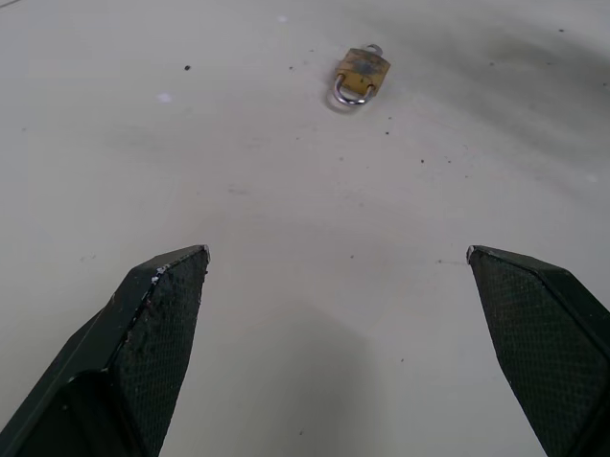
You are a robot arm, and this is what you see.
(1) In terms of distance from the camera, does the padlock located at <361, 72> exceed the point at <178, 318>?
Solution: yes
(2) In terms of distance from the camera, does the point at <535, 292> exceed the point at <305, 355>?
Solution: no
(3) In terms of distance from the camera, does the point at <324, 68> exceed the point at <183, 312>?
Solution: yes
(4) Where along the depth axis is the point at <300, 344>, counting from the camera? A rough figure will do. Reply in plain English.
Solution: It's about 117mm away.
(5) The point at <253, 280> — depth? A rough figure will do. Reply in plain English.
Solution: Somewhere near 123mm.
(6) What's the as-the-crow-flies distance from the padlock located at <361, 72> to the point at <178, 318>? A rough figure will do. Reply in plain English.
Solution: Estimated: 154mm.
